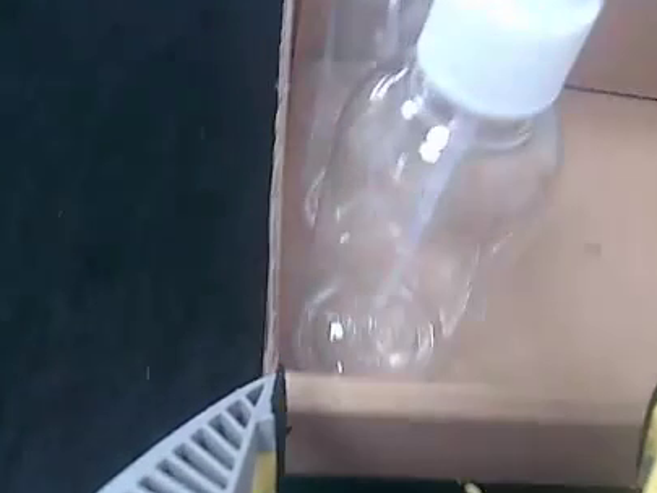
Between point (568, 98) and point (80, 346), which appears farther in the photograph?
point (568, 98)

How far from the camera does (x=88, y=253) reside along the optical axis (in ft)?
0.686

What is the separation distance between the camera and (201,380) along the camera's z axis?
7.65 inches

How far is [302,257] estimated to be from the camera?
0.214 m

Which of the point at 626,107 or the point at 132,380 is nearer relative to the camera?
the point at 132,380

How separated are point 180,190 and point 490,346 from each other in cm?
10.4

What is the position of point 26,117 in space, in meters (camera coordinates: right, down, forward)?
(-0.091, -0.039, 0.230)

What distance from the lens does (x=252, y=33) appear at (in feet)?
0.865

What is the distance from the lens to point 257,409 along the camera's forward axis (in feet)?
0.386

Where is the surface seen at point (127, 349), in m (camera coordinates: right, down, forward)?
(-0.053, 0.027, 0.196)

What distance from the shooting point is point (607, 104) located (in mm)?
272

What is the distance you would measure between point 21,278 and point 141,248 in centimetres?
3.2

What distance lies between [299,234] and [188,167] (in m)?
0.042

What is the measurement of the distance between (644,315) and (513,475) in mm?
82

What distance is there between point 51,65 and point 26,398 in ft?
0.366

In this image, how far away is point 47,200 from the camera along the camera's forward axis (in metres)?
0.216

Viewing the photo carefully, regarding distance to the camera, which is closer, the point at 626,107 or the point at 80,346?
the point at 80,346

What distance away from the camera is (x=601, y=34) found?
0.253m

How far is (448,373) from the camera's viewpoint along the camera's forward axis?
208 mm

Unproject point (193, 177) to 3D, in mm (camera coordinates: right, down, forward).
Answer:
(-41, -21, 228)

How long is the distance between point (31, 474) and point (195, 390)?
4.2 centimetres
